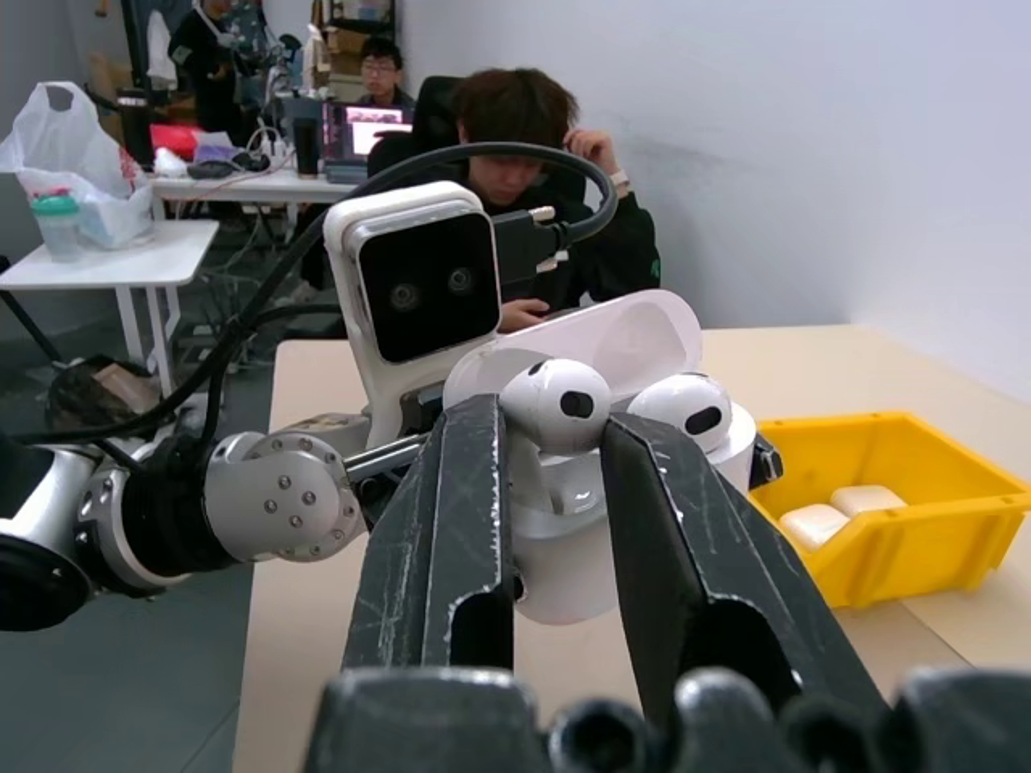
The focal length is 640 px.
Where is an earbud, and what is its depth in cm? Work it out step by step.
Pixel: (554, 405)
Edges: (522, 371), (598, 436)
Size in pixels = sqrt((598 - 522)^2 + (436 - 371)^2) = 100 px
True size ≈ 1.6 cm
Depth = focal length * true size / size in pixels = 640 * 1.6 / 100 = 10.2 cm
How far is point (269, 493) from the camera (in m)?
0.257
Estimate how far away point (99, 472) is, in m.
0.279
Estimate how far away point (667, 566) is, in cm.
6.6
